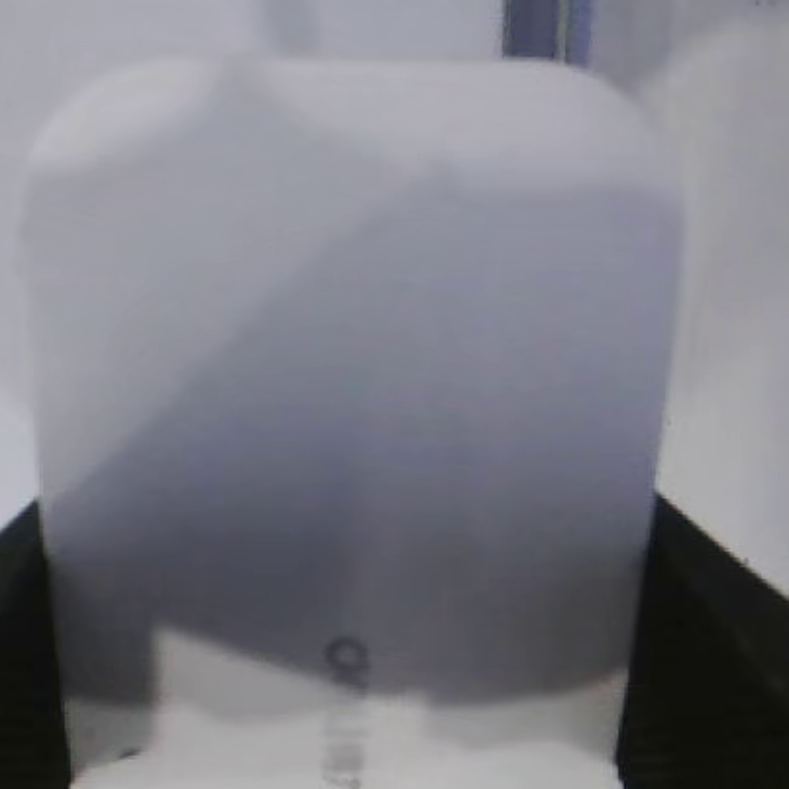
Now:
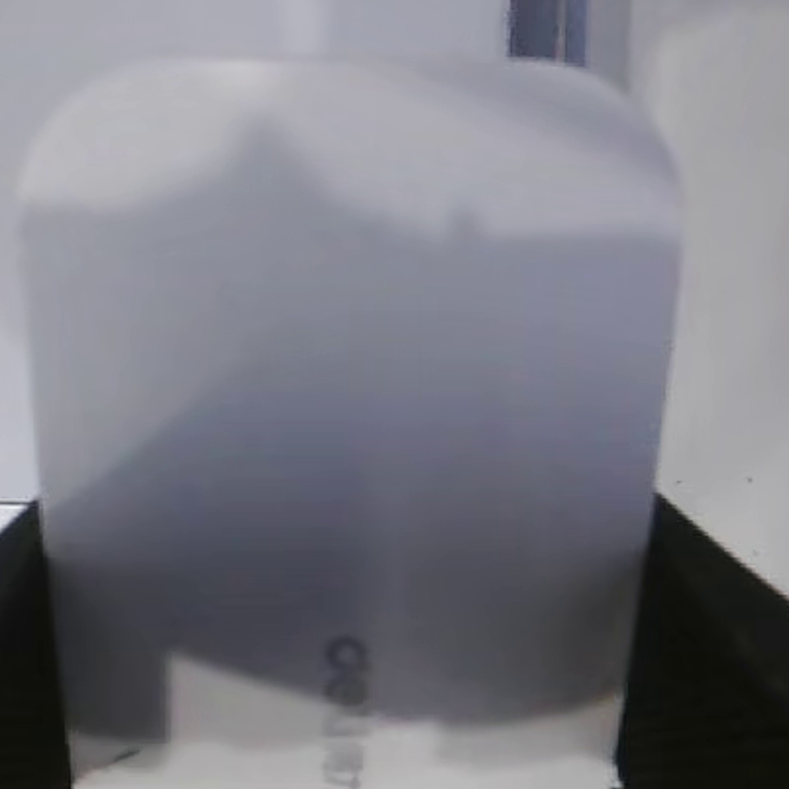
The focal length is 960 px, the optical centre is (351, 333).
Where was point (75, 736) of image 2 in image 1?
moved
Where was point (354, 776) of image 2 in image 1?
moved
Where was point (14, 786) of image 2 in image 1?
on the gripper
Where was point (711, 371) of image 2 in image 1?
[710, 447]
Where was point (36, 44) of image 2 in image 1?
out of view
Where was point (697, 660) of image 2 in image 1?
on the gripper
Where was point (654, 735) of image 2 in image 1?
on the gripper
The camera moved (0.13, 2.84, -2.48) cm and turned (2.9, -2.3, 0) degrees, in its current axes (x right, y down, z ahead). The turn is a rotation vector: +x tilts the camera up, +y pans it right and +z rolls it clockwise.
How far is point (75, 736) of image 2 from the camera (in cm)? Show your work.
In image 1: it moved, so can't triangulate
Depth by eye ≈ 10.5 cm
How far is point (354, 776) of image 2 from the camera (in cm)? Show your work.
In image 1: it moved, so can't triangulate
Depth by eye ≈ 10.4 cm
